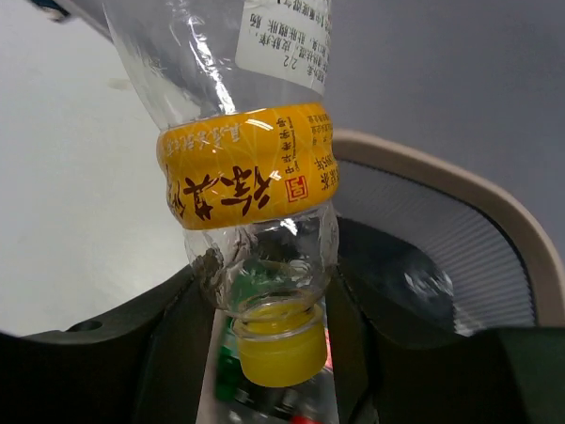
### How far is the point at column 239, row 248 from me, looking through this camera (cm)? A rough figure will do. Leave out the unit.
11

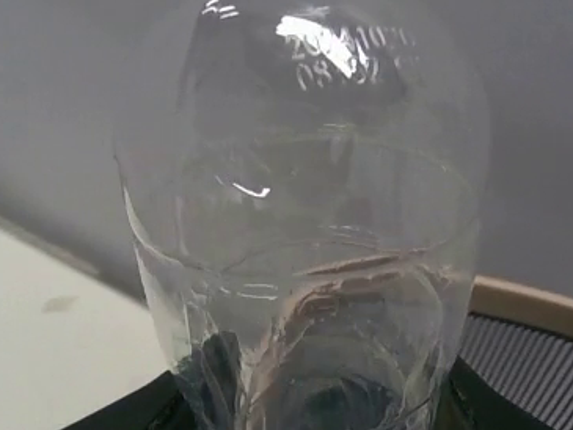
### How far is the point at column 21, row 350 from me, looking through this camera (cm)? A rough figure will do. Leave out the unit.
67

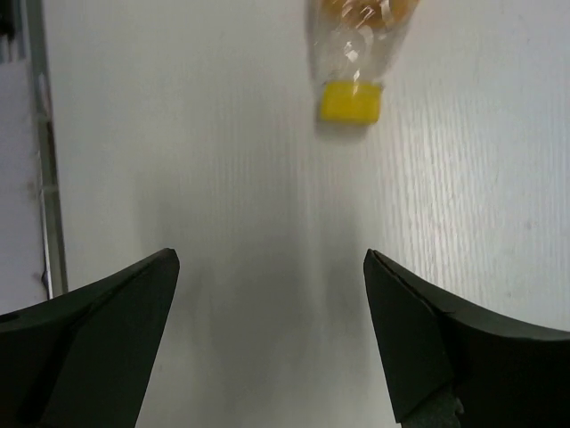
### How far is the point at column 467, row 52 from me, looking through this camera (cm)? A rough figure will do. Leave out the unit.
20

